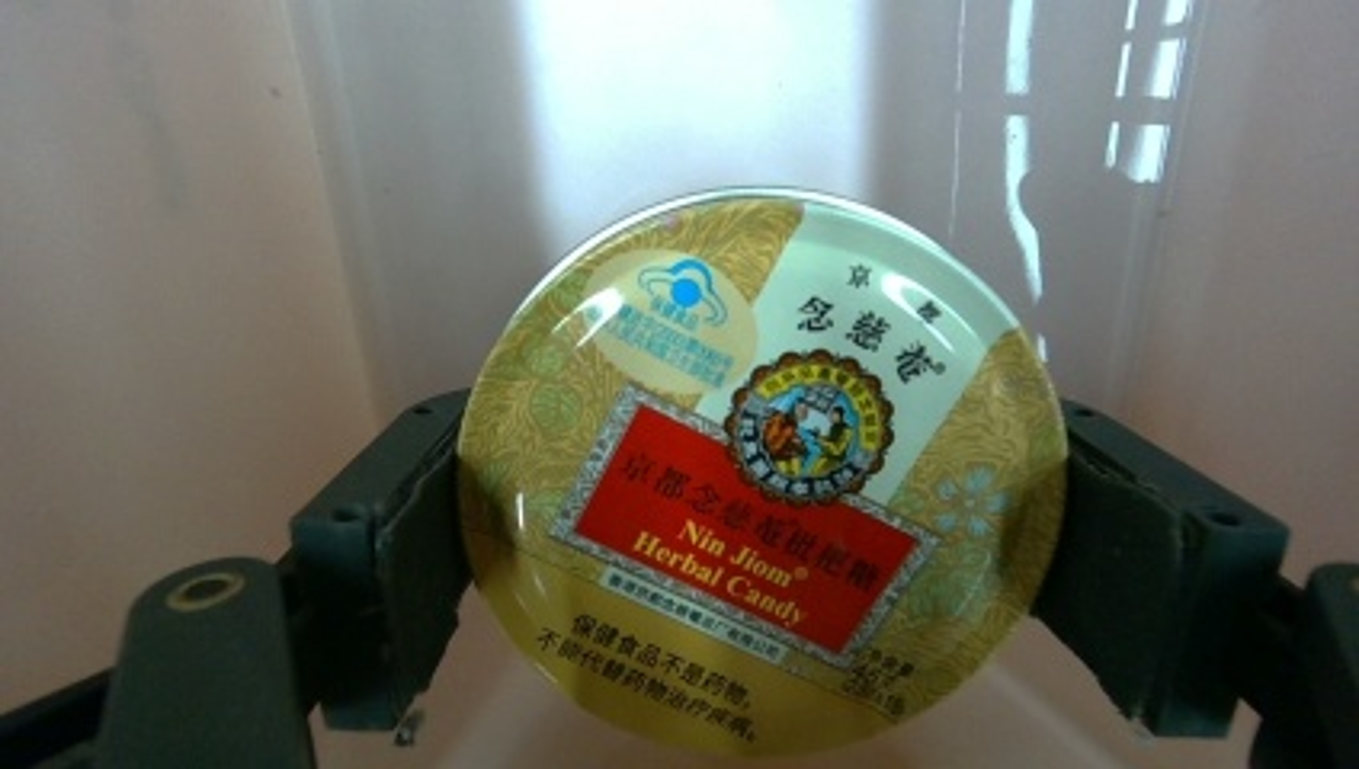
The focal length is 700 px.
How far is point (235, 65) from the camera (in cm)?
11.4
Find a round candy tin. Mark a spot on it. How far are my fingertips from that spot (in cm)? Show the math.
Where the fingertips would meet: pixel (733, 424), depth ≈ 11.2 cm
Round candy tin: pixel (761, 443), depth ≈ 7.1 cm
Forward = object depth - fingertip depth = 7.1 - 11.2 = -4.1 cm
Right of the fingertips ≈ 0.0 cm
Down from the fingertips ≈ 0.0 cm
Distance = √(forward² + right² + down²) = √((-4.1)² + 0.0² + 0.0²) = 4.1 cm
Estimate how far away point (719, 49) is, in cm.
11.2
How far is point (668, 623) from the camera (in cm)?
7.7
